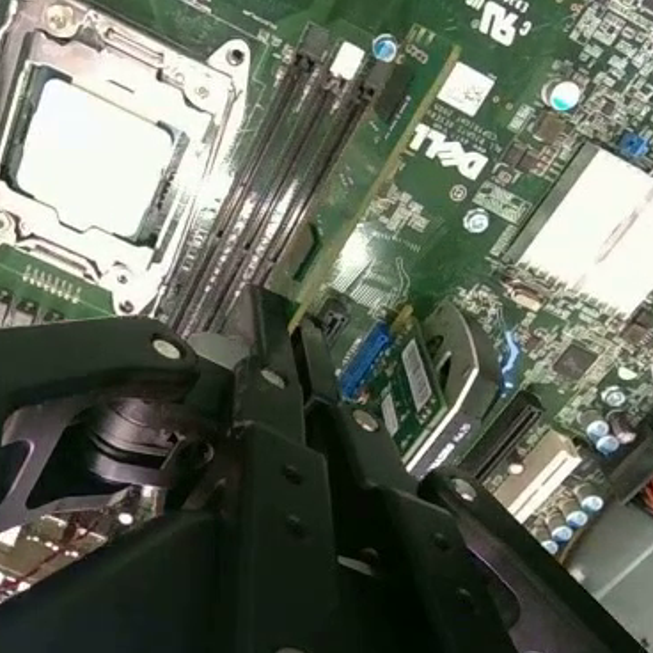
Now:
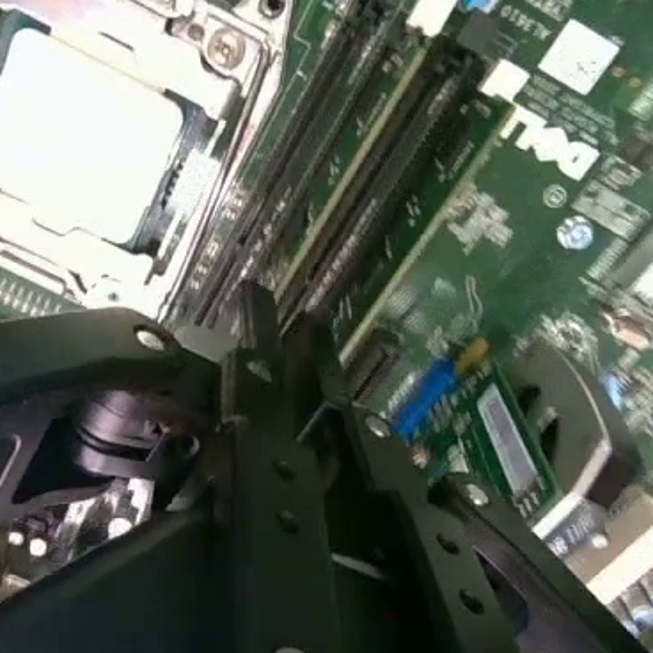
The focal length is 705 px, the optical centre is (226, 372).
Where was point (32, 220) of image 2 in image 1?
[59, 221]
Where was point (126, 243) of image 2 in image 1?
[131, 237]
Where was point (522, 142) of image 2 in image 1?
[430, 153]
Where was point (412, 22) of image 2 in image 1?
[334, 70]
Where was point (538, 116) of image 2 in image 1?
[440, 132]
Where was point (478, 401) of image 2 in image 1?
[402, 351]
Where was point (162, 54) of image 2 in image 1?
[155, 95]
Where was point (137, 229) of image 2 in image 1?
[139, 226]
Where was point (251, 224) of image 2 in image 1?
[226, 221]
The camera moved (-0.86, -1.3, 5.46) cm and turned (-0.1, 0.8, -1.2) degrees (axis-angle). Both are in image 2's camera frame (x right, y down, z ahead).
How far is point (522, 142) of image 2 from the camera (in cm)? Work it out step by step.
In image 1: (430, 153)
Lens distortion: small
With the camera's turn undone = (430, 153) rotated by (0.1, -0.8, 1.2) degrees = (424, 157)
Disparity in x = 424 - 522 = -98 px
Pixels from centre = 424 - 226 = 198 px
Depth = (focal length × move right - pixels from centre × move ahead) / disparity = (705 × (-0.86) - 198 × 5.46) / (-98) = (-606.3 - 1081.08) / (-98) = -1687.38 / (-98) = 17.2 cm
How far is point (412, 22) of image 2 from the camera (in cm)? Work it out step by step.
In image 1: (334, 70)
Lens distortion: small
With the camera's turn undone = (334, 70) rotated by (0.1, -0.8, 1.2) degrees = (330, 71)
Disparity in x = 330 - 412 = -82 px
Pixels from centre = 330 - 226 = 104 px
Depth = (focal length × move right - pixels from centre × move ahead) / disparity = (705 × (-0.86) - 104 × 5.46) / (-82) = (-606.3 - 567.84) / (-82) = -1174.14 / (-82) = 14.3 cm
